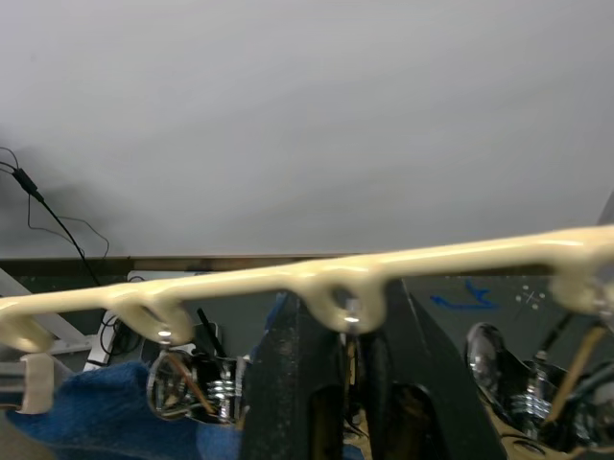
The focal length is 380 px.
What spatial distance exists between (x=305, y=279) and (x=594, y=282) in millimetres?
49

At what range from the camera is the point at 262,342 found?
0.067m

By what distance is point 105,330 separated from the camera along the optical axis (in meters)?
1.039

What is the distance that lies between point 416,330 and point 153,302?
0.164 feet

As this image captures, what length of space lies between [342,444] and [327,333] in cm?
2.0

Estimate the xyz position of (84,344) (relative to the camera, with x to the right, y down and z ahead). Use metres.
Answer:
(-0.609, 0.327, 1.011)

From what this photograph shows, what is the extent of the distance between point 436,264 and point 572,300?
27 millimetres

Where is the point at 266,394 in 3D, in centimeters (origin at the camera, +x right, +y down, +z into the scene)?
(-0.7, 2.8, 6.2)

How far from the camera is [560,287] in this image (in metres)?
0.065

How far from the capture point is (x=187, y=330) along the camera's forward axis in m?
0.078

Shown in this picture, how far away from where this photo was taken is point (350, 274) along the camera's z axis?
2.57 inches

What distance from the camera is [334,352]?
65 mm

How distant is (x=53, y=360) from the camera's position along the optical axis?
12.9 cm

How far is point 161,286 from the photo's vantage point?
7.3 centimetres
